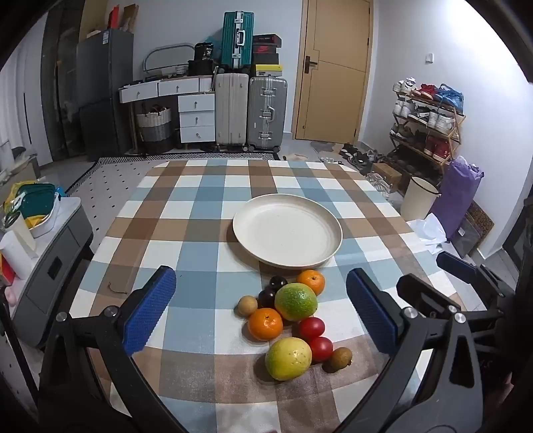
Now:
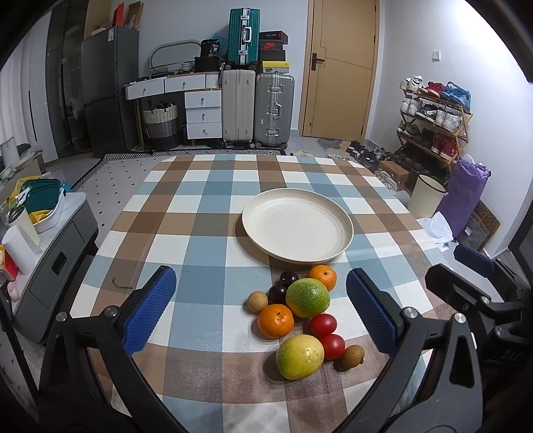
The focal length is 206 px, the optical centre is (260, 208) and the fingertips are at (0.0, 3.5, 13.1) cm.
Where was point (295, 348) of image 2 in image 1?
[283, 350]
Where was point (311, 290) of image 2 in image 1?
[299, 295]
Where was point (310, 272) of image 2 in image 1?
[299, 277]
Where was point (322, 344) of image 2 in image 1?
[310, 347]
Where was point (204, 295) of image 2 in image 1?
[197, 299]
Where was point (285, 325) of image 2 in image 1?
[274, 328]
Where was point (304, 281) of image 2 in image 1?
[292, 286]
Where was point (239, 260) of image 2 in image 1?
[230, 265]
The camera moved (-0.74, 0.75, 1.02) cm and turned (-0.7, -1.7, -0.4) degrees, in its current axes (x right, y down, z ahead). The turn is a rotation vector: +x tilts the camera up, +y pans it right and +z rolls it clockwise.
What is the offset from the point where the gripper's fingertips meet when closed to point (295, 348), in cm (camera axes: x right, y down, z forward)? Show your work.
In image 1: (283, 350)
Lens distortion: too large to triangulate
Estimated depth ≈ 18.9 cm
Right of the camera ≈ 3.9 cm
Down from the camera ≈ 15.6 cm
Offset = (right, down, depth) − fingertips = (3.9, 15.6, 18.9) − (0.0, 3.5, 13.1) = (3.9, 12.1, 5.8) cm
Between the fingers? no
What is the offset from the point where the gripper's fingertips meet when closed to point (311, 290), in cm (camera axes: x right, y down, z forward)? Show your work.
In image 1: (299, 295)
Lens distortion: small
Corrected for the turn = (299, 295) rotated by (0.7, 1.7, 0.4) degrees = (305, 293)
Parallax in x = 305 − 311 = -6 px, too small to triangulate
Estimated depth ≈ 24.6 cm
Right of the camera ≈ 6.6 cm
Down from the camera ≈ 10.6 cm
Offset = (right, down, depth) − fingertips = (6.6, 10.6, 24.6) − (0.0, 3.5, 13.1) = (6.6, 7.1, 11.5) cm
Between the fingers? no
